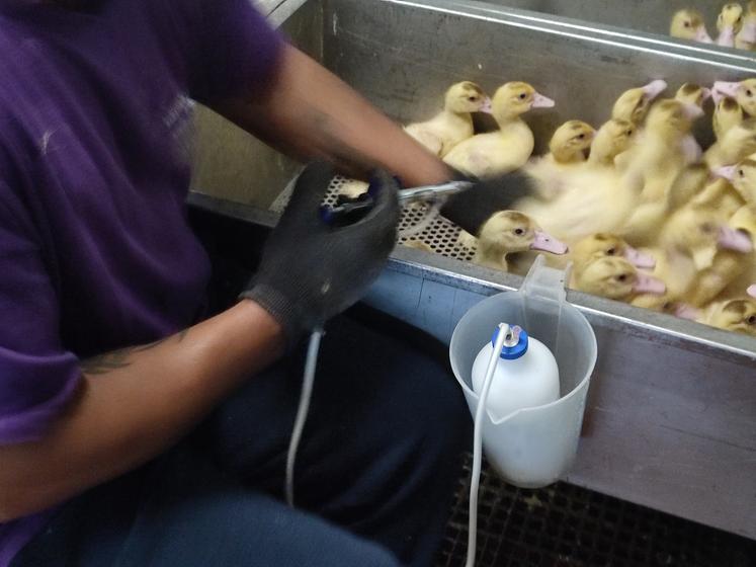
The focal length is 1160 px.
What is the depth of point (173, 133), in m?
1.06
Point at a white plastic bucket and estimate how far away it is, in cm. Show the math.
Pixel: (575, 355)
Edges: (534, 262), (534, 487)
Size in pixels = 487 - 262 = 225 px
True size ≈ 21.7 cm
Depth = focal length * true size / size in pixels = 1160 * 21.7 / 225 = 111.9 cm
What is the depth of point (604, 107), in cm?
155.2
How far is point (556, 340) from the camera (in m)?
1.15
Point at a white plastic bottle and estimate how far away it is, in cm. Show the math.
Pixel: (517, 375)
Edges: (475, 392), (555, 359)
Size in pixels = sqrt((555 - 475)^2 + (392 - 359)^2) = 87 px
True size ≈ 7.9 cm
Depth = focal length * true size / size in pixels = 1160 * 7.9 / 87 = 105.3 cm
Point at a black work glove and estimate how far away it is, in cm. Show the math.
Pixel: (323, 255)
Edges: (274, 318), (386, 174)
Size in pixels = sqrt((386 - 274)^2 + (318 - 174)^2) = 182 px
True size ≈ 16.4 cm
Depth = focal length * true size / size in pixels = 1160 * 16.4 / 182 = 104.5 cm
